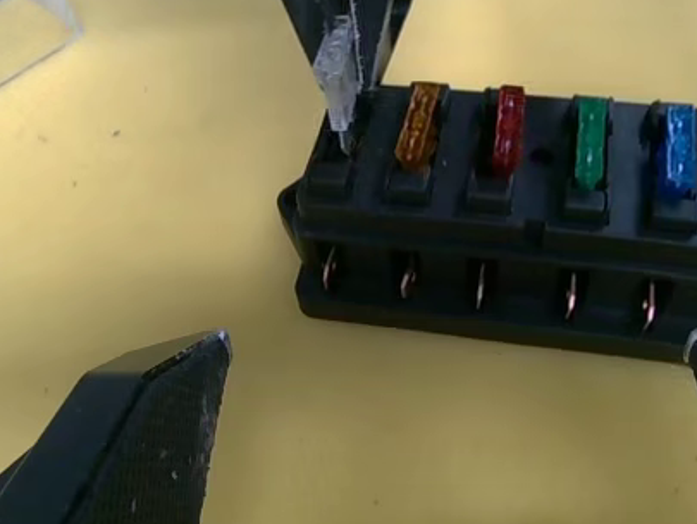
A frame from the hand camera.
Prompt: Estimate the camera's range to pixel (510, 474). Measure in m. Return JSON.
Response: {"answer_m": 0.124}

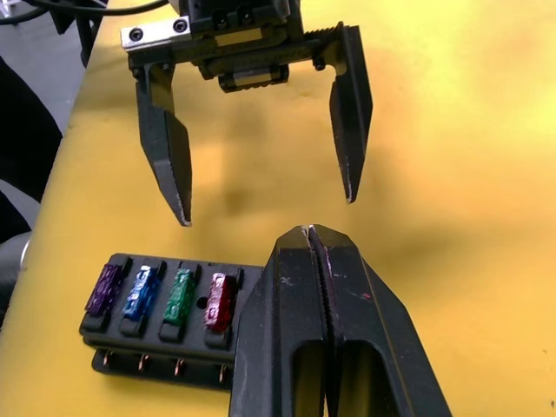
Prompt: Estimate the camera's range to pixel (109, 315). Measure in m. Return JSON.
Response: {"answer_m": 0.128}

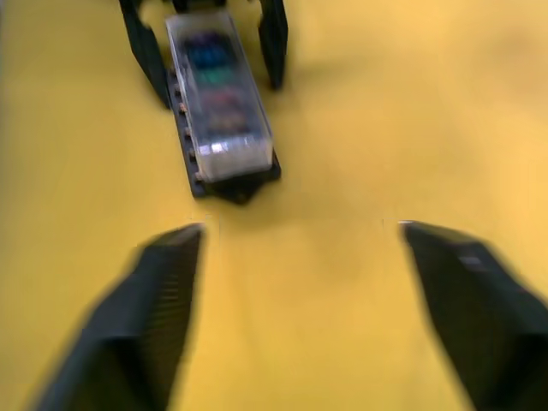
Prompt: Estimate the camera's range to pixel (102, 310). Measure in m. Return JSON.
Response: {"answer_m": 0.062}

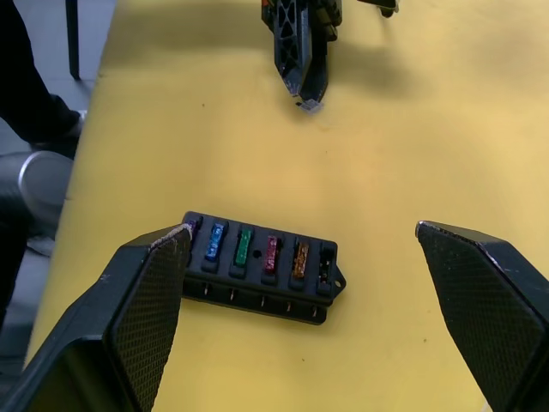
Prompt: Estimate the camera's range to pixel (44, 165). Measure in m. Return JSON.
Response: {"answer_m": 0.370}

